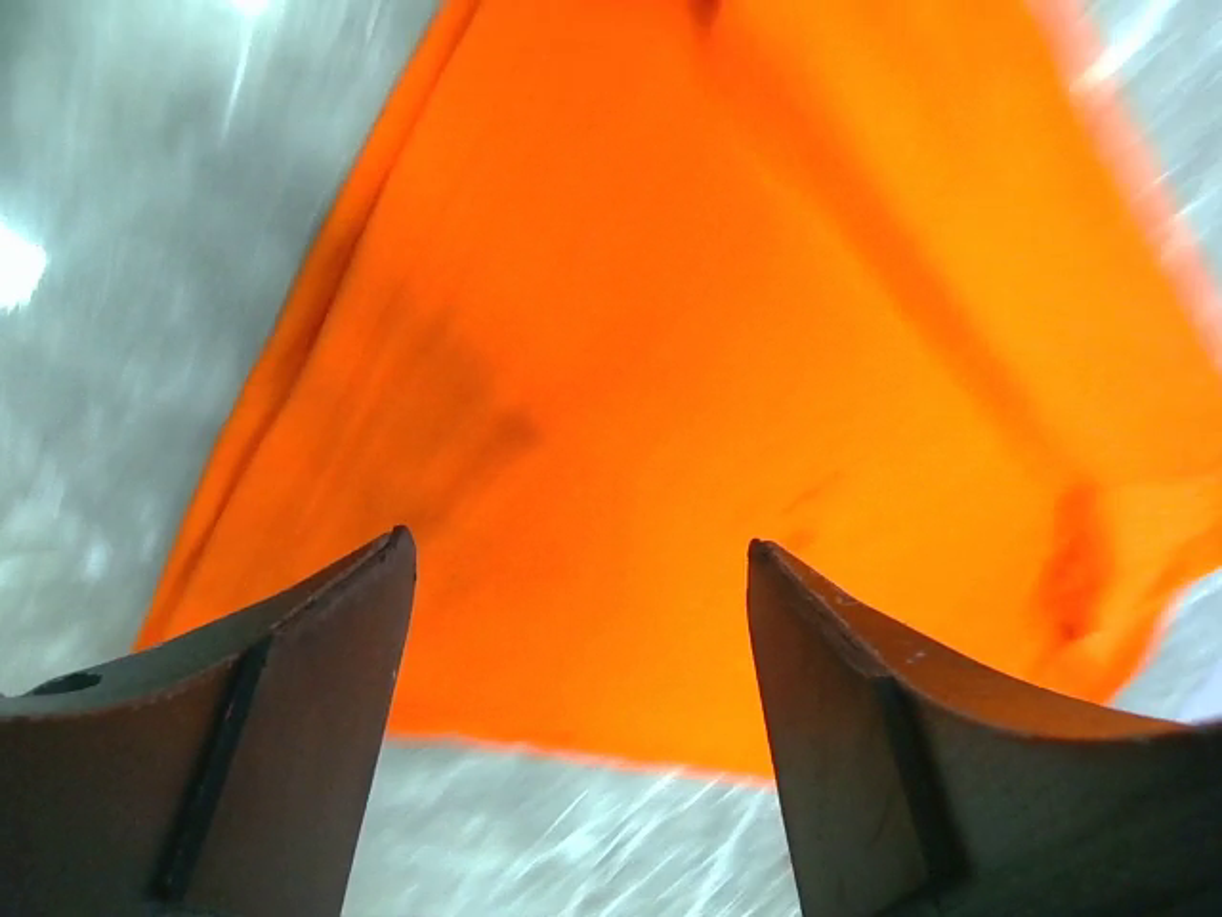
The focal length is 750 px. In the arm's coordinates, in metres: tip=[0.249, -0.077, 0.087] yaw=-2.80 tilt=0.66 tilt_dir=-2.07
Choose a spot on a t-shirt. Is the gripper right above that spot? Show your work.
T-shirt: pixel (726, 344)
Spot straight below the gripper: (456, 422)
Gap right in the picture ~ 0.089 m
Gap up in the picture ~ 0.010 m
Picture right, in the arm's axes = (cos(yaw), sin(yaw)) = (cos(-2.80), sin(-2.80)) = (-0.942, -0.335)
Picture up, in the arm's axes = (-sin(yaw), cos(yaw)) = (0.335, -0.942)
Move = gap right * picture right + gap up * picture up = 0.089 * (-0.942, -0.335) + 0.010 * (0.335, -0.942) = (-0.080, -0.039) m
New position = tip + move = (0.249, -0.077) + (-0.080, -0.039) = (0.169, -0.116) m
Length of the move = sqrt((-0.080)**2 + (-0.039)**2) = 0.089 m
Lined up (within 0.02 m)? 0.089 >= 0.02, so no
